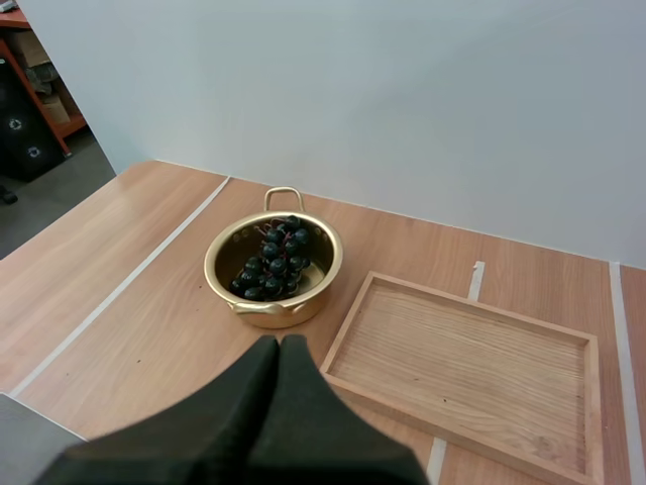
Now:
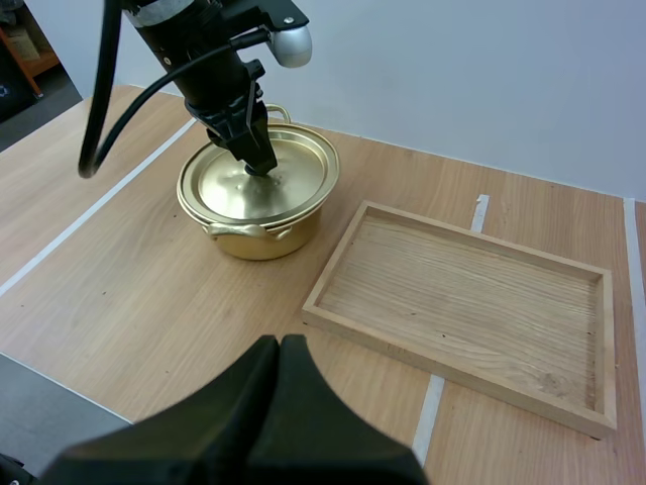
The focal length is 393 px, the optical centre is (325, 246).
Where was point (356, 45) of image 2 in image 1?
[360, 133]
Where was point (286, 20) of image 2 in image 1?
moved
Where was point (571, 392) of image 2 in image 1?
[563, 455]
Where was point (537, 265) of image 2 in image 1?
[529, 330]
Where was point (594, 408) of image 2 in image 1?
[584, 471]
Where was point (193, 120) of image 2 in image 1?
[215, 193]
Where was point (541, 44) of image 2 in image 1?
[520, 136]
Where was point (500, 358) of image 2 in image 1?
[496, 421]
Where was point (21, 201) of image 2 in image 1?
[64, 274]
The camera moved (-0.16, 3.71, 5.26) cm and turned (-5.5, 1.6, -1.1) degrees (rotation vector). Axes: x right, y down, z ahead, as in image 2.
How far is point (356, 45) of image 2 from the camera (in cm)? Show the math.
Match in image 1: (360, 133)
Lens distortion: small
With the camera's turn undone = (360, 133) rotated by (5.5, -1.6, 1.1) degrees = (353, 92)
Shift in y = 92 - 45 = 47 px
Pixels from centre = 92 - 246 = -154 px
Depth = (focal length · move down - pixels from centre · move ahead) / shift = (393 · 3.71 - (-154) · 5.26) / 47 = (1458.03 - (-810.04)) / 47 = 2268.07 / 47 = 48.3 cm
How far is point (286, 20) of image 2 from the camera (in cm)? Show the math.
Match in image 1: it moved, so can't triangulate
Depth ≈ 28.2 cm
